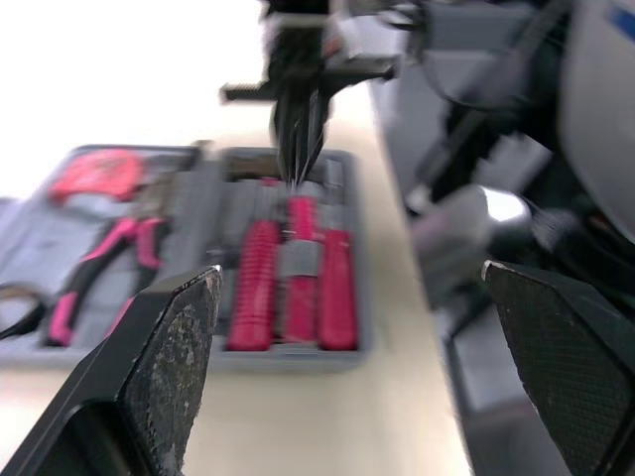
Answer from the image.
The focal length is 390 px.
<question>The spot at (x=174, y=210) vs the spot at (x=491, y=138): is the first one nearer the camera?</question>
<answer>yes</answer>
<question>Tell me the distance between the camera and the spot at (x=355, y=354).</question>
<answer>21.1 centimeters</answer>
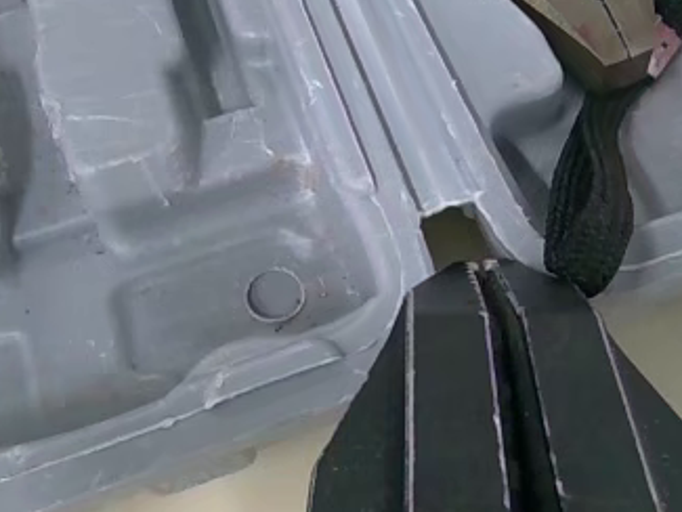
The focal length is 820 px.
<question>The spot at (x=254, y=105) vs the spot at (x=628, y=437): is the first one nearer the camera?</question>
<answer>no</answer>
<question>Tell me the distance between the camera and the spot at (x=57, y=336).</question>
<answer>11.1 centimeters</answer>
